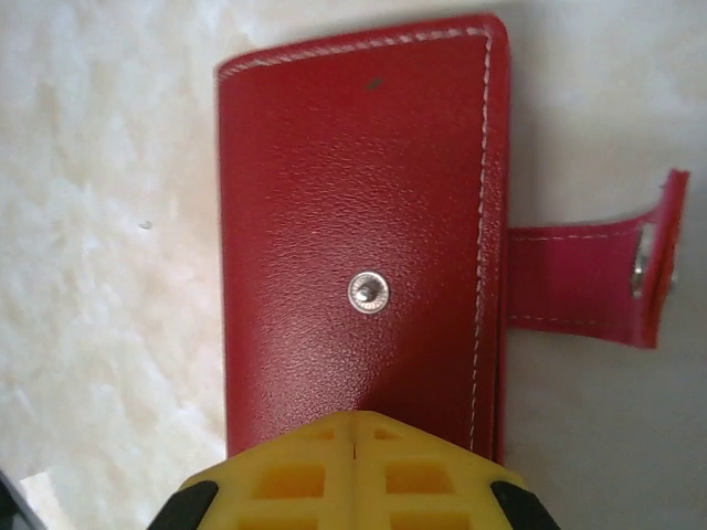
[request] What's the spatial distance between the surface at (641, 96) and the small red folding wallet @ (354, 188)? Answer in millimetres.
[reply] Around 56 millimetres.
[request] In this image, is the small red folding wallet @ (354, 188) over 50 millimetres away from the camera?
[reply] Yes.
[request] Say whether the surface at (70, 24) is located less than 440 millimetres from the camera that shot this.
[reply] Yes.
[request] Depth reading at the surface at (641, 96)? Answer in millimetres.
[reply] Around 79 millimetres.
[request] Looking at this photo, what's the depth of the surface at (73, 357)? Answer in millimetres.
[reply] Around 198 millimetres.
